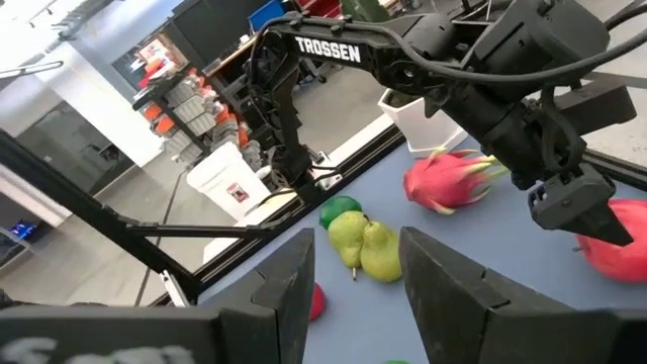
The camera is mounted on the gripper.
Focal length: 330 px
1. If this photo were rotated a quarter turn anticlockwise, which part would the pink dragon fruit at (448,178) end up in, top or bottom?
top
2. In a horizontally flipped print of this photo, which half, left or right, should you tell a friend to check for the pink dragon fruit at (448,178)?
left
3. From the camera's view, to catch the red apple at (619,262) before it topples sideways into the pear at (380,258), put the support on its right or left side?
left
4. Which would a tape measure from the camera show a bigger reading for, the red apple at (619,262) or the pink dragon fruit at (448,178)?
the pink dragon fruit
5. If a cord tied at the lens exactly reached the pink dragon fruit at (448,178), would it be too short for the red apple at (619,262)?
no
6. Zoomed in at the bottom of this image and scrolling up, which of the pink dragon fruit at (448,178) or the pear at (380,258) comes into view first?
the pear
